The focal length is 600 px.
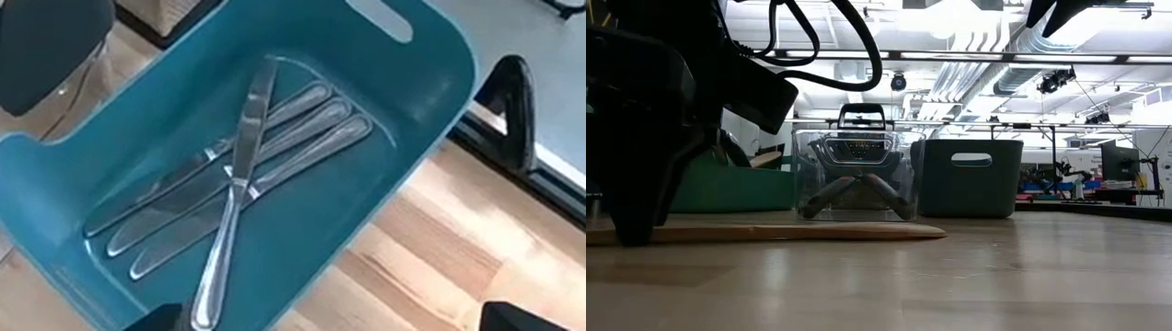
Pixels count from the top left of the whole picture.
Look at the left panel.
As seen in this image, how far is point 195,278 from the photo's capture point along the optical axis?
0.420m

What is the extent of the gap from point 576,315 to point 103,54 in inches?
16.47

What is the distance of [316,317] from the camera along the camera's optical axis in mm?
418

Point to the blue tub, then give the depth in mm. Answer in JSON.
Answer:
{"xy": [318, 36], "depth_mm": 470}

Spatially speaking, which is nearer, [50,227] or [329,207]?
[50,227]

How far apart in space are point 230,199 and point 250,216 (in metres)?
0.019

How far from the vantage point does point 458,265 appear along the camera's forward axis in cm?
43.9

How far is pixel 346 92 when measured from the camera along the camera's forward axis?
1.586 feet

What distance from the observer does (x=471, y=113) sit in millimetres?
484

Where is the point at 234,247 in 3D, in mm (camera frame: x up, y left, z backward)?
(-60, 43, -431)

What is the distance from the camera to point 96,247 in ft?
1.402

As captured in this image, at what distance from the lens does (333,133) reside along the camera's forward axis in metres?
0.471

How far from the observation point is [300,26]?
0.470 metres

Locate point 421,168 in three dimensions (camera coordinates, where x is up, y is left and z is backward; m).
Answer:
(-0.003, -0.101, -0.471)

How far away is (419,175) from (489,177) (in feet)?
0.182

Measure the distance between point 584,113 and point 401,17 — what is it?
129.8cm

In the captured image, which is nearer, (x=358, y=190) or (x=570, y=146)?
(x=358, y=190)
